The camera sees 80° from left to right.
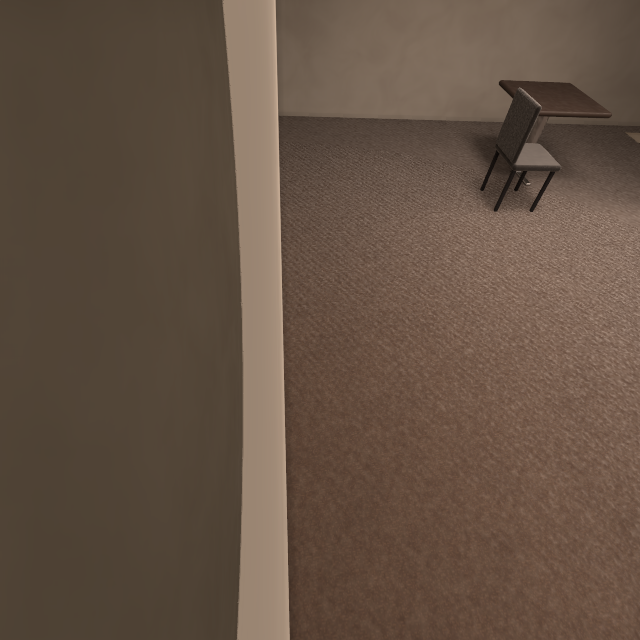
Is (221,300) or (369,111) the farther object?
(369,111)

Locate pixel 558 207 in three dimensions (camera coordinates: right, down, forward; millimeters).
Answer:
(2323, -1096, 3715)

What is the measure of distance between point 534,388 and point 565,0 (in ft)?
14.327

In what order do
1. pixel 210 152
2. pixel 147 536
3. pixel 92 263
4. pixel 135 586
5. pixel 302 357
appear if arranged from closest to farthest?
pixel 92 263 < pixel 135 586 < pixel 147 536 < pixel 210 152 < pixel 302 357

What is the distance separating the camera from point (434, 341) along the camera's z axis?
8.345 ft

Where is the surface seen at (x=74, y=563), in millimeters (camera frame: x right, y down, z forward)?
(-221, 220, 344)

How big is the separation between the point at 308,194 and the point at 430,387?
2.194 m

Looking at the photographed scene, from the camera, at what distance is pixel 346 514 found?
5.991 feet

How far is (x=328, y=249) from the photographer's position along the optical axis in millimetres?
3096

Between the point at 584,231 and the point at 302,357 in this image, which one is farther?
the point at 584,231

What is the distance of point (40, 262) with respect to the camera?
30.5 centimetres

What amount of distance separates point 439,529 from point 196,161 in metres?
1.852

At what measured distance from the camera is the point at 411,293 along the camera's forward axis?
9.267ft

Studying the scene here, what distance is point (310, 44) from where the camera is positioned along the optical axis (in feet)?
13.673

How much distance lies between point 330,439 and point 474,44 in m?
4.670

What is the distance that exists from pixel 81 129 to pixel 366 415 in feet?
6.557

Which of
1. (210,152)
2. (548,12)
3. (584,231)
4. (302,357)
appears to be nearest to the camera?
(210,152)

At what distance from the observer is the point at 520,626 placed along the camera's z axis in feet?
5.211

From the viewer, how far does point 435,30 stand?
416.0cm

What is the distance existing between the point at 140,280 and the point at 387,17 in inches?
189.73

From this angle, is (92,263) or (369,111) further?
(369,111)

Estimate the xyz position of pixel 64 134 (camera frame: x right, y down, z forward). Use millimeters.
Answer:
(-230, -167, 343)

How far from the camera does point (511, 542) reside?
1790 mm
